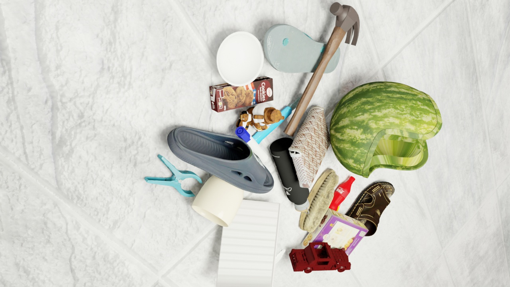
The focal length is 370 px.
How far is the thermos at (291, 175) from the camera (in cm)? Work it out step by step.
Edge pixels: (278, 138), (302, 211)
Physical size parallel to the image plane: about 19.7 cm
Size in pixels = sqrt((302 - 278)^2 + (211 - 138)^2) = 77 px
Distance = focal length * physical size / size in pixels = 370 * 19.7 / 77 = 94.7 cm
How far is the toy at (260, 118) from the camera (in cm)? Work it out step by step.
Edge pixels: (237, 127), (275, 108)
Physical size parallel to the image plane: about 9.4 cm
Size in pixels = sqrt((275 - 237)^2 + (127 - 108)^2) = 42 px
Distance = focal length * physical size / size in pixels = 370 * 9.4 / 42 = 82.8 cm
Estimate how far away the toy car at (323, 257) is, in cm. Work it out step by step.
Edge pixels: (289, 258), (348, 256)
Physical size parallel to the image plane: about 16.3 cm
Size in pixels = sqrt((348 - 289)^2 + (258 - 256)^2) = 59 px
Distance = focal length * physical size / size in pixels = 370 * 16.3 / 59 = 102.2 cm
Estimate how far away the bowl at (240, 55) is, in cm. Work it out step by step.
Edge pixels: (240, 31), (240, 86)
Physical size parallel to the image plane: about 11.5 cm
Size in pixels = 86 - 31 = 55 px
Distance = focal length * physical size / size in pixels = 370 * 11.5 / 55 = 77.4 cm
